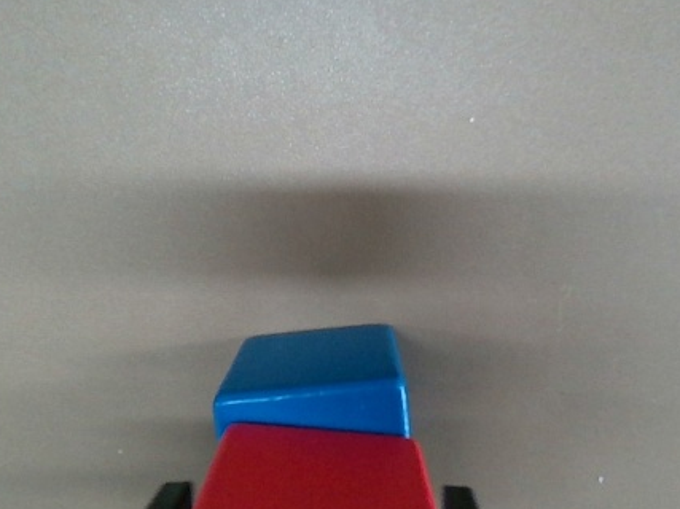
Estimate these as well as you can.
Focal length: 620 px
- blue cube (x, y): (319, 385)
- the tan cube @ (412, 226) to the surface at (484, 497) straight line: Not found.
- Euclidean the surface at (193, 357)–the surface at (96, 205): 5.6 centimeters.
